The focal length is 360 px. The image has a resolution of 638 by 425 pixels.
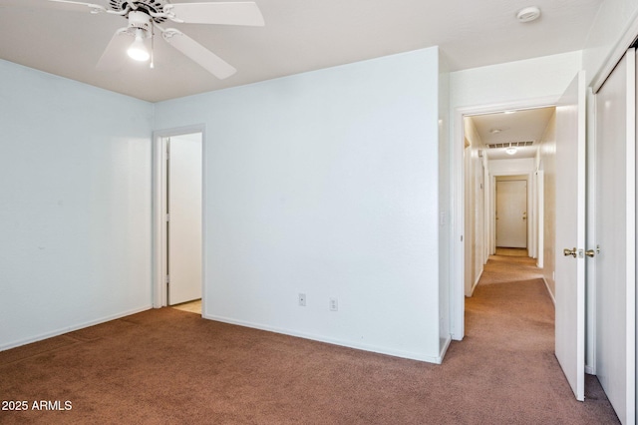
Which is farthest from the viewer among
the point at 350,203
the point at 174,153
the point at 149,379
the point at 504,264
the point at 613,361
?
the point at 504,264

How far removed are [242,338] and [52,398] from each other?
1.42m

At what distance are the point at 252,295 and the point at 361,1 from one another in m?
2.70

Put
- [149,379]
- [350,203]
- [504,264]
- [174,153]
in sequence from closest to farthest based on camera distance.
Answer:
[149,379]
[350,203]
[174,153]
[504,264]

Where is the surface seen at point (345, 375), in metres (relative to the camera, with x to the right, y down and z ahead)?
(0.19, 1.15, 2.52)

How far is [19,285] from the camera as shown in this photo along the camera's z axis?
10.2 feet

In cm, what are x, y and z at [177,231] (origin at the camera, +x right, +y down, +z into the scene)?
(-177, 24, 450)

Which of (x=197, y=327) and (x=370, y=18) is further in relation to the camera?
(x=197, y=327)

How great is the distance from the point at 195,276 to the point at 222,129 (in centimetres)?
207

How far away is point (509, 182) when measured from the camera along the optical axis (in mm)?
10570

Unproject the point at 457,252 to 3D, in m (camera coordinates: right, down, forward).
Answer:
(1.24, 0.36, 3.21)

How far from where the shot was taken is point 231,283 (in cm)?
371

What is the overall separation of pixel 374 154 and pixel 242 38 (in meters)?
1.32

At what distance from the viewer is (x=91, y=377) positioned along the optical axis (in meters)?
2.50

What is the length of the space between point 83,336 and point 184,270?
140cm

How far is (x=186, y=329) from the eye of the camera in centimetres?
352

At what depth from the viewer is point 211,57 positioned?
6.38 ft

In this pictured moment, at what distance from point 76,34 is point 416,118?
254 cm

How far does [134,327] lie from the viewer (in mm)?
3582

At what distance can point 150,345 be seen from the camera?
3.11 metres

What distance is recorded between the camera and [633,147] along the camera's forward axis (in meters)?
1.77

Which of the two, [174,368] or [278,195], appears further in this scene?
[278,195]

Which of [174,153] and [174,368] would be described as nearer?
[174,368]
